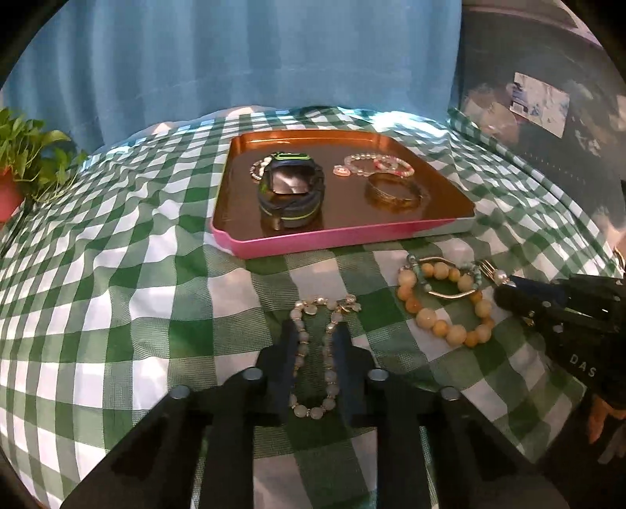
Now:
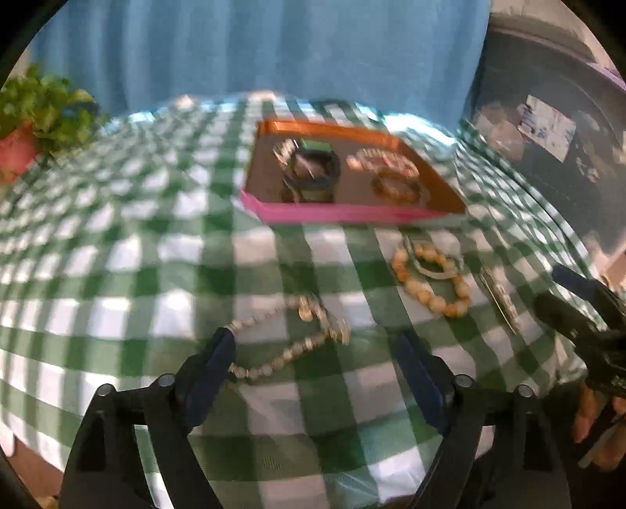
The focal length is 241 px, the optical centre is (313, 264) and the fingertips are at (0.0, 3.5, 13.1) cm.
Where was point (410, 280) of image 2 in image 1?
[421, 309]
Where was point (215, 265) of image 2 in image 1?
[189, 319]
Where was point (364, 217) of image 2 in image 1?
[359, 237]
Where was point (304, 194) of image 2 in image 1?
[286, 219]
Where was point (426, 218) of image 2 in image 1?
[431, 226]
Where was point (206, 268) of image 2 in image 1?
[180, 324]
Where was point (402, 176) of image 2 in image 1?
[397, 178]
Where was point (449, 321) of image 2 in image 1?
[474, 352]
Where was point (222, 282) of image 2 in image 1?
[199, 339]
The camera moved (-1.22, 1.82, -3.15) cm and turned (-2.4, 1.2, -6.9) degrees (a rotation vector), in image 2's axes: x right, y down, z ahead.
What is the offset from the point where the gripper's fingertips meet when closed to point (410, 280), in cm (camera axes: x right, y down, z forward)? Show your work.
Match in image 1: (421, 309)
Lens distortion: too large to triangulate
Depth by eye ≈ 17.0 cm
Right of the camera ≈ 7.3 cm
Down from the camera ≈ 1.2 cm
Offset = (right, down, depth) - fingertips = (7.3, 1.2, 17.0) - (0.0, 3.5, 13.1) = (7.3, -2.3, 3.9) cm
Between the fingers? no
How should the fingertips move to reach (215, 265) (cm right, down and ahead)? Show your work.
Match in image 1: (189, 319)
Lens distortion: too large to triangulate
Depth by eye ≈ 16.0 cm
Right of the camera ≈ -6.9 cm
Down from the camera ≈ 0.0 cm
Offset = (right, down, depth) - fingertips = (-6.9, 0.0, 16.0) - (0.0, 3.5, 13.1) = (-6.9, -3.5, 2.9) cm
Between the fingers? no
